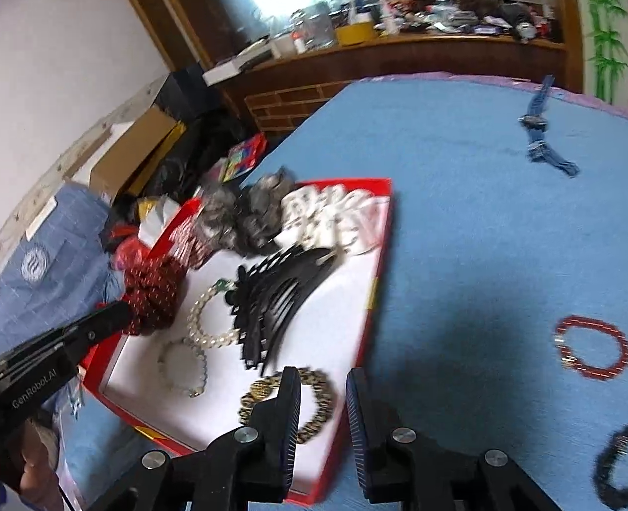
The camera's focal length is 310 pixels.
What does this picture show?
A black robotic gripper is over a blue surface, near a red-edged tray of hair accessories and bracelets, with more small accessories lying outside the tray.

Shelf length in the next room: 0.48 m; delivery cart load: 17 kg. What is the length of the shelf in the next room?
0.48 m

Work out how far the spot at pixel (571, 324) is from the camera's viewpoint. (in cm)
15.3 centimetres.

What distance is the blue strap @ (536, 132) from the camera at? (in cm)
30.3 centimetres.

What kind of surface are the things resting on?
A blue, cloth-like tabletop

Report the depth value at the black hair comb @ (277, 288). (in cm)
21.6 centimetres.

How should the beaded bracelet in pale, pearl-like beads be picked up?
Gently, without pulling or stretching it

